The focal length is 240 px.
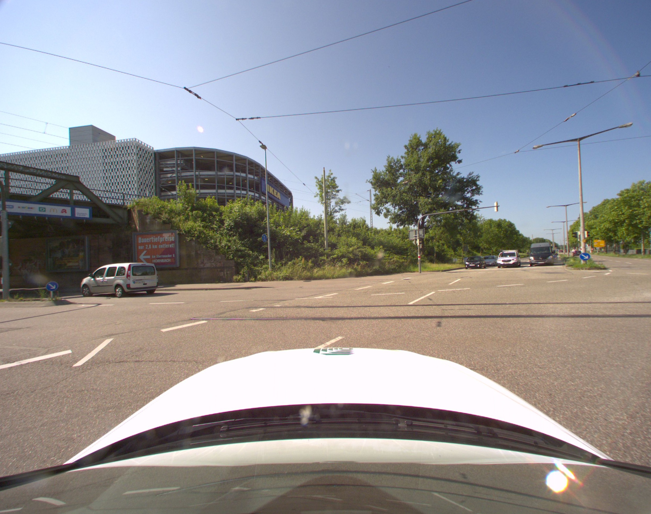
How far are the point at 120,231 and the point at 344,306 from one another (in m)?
21.9

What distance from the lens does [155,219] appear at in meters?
19.3

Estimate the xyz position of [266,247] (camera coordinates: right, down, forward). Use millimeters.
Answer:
(-5504, -679, 21167)

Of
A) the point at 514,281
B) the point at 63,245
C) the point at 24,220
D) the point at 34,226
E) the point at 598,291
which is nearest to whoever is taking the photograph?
the point at 598,291

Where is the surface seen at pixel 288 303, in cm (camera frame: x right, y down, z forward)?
(-145, 167, 852)

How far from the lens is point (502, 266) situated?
26245 mm

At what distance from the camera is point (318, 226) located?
30.6 meters

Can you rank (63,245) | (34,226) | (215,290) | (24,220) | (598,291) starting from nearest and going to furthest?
(598,291) < (215,290) < (24,220) < (63,245) < (34,226)

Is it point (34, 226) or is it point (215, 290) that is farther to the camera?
point (34, 226)

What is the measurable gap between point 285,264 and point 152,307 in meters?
11.0

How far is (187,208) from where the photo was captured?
73.5 ft

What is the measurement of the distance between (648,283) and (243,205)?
27.8 metres

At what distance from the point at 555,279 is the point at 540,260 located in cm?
1786

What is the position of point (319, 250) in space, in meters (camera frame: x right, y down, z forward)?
(-1.01, -0.48, 23.02)

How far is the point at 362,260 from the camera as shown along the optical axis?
21431 millimetres

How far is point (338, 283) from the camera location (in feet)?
52.2

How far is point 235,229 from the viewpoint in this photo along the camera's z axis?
21304 mm

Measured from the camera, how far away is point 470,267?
2743 cm

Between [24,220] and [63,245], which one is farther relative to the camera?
[63,245]

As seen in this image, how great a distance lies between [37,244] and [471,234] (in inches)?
2302

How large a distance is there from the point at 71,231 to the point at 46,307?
16289 millimetres

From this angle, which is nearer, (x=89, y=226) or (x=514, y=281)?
(x=514, y=281)

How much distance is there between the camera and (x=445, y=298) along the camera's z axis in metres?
8.25
